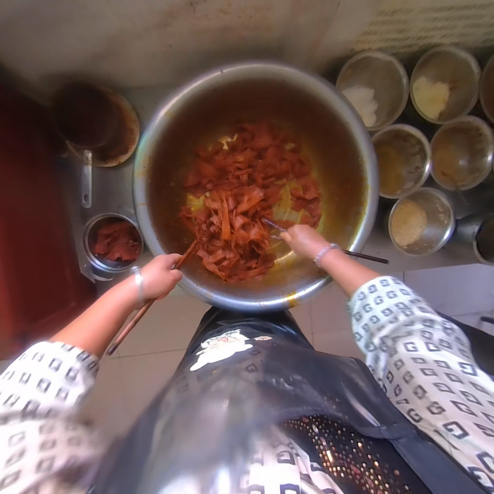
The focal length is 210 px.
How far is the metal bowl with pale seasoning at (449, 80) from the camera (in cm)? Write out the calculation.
Opposite edges: (442, 45), (442, 125)
True size: about 22.4 cm
Apparent size = 125 - 45 = 80 px
Distance = focal length * true size / apparent size = 210 * 22.4 / 80 = 58.8 cm
